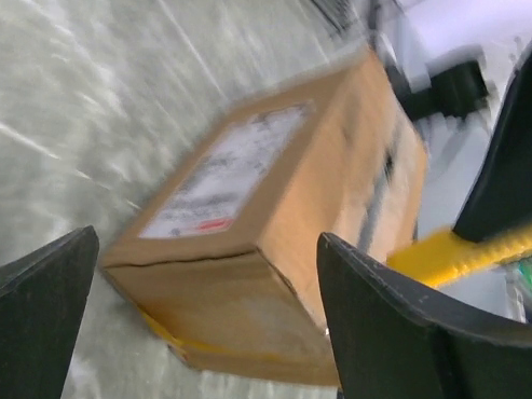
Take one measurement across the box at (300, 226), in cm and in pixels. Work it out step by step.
Real size ≈ 23.7 cm
Edge pixels: (185, 360), (400, 110)
Size in the image = √((400 − 185)² + (360 − 110)²) = 330 px
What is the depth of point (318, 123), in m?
0.241
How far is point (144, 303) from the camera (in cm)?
26.9
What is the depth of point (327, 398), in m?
0.396
